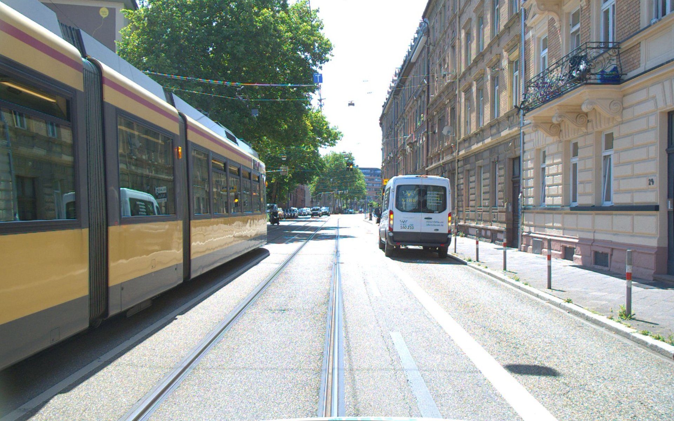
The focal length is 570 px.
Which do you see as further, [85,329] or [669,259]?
[669,259]

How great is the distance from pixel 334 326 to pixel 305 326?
416 mm

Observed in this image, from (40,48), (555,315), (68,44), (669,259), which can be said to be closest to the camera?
(40,48)

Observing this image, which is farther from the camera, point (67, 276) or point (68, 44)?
point (68, 44)

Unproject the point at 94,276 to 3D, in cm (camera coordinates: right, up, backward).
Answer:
(-251, -67, -572)

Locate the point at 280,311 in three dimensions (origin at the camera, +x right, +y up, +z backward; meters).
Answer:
(-0.93, -1.49, -8.50)

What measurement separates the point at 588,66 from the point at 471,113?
608 inches

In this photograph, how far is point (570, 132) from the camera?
1625cm

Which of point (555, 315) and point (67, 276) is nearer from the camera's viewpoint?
point (67, 276)

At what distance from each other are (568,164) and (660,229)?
17.1ft

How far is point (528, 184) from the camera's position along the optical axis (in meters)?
19.7

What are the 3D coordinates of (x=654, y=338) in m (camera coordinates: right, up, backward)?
(3.78, -1.52, -6.86)

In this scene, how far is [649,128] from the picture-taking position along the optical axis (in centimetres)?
1212

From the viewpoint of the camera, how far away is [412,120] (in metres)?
51.6

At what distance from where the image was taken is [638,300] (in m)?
9.36

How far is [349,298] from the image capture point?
9.83 metres

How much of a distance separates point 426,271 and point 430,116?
27105 millimetres

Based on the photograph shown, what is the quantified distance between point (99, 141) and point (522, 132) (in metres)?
16.9

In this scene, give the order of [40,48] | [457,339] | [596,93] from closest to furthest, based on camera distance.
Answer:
[40,48] < [457,339] < [596,93]

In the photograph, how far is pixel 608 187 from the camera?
14.7 m

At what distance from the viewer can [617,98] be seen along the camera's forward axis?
13.3 meters

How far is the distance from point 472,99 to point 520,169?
29.3ft

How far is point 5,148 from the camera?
14.0 ft
